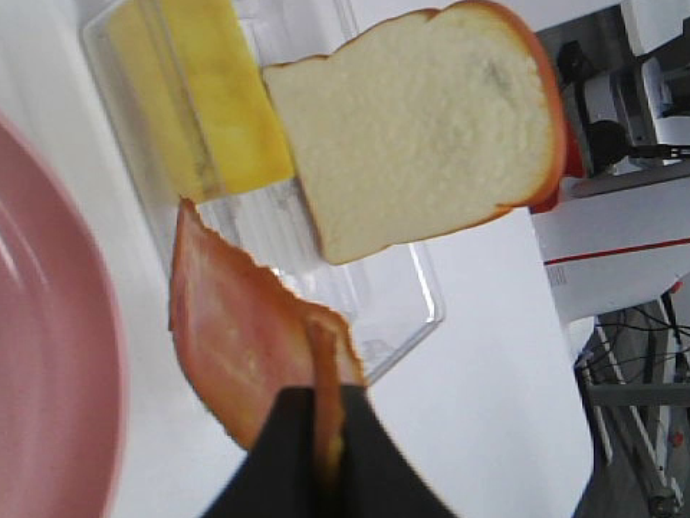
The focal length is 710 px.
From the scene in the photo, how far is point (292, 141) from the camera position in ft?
1.179

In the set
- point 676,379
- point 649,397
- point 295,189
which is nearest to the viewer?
point 295,189

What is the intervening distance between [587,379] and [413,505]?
311.9 cm

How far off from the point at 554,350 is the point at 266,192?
0.379m

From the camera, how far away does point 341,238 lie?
1.205 feet

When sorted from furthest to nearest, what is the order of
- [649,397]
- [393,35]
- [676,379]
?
1. [676,379]
2. [649,397]
3. [393,35]

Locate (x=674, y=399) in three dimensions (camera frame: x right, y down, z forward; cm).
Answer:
(132.2, 56.2, 294.2)

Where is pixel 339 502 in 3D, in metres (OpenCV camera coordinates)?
(-0.001, 0.030, 0.088)

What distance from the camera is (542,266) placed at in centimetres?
64.8

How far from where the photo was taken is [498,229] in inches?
22.98

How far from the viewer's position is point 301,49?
0.385 metres

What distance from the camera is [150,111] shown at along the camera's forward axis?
268 millimetres

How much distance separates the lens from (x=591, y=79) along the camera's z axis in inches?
125.29

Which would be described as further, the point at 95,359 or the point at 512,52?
the point at 512,52

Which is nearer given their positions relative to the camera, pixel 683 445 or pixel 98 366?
pixel 98 366

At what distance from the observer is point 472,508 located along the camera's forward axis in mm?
478

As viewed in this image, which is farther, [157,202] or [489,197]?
[489,197]

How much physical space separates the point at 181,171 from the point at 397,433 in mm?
225

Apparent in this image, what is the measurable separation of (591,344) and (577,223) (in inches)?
44.53

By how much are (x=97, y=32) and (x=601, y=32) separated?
3382 millimetres

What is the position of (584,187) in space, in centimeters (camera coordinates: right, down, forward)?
(58.9, -17.6, 178.3)

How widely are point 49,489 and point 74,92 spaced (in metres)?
0.149

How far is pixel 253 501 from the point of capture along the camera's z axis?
82mm
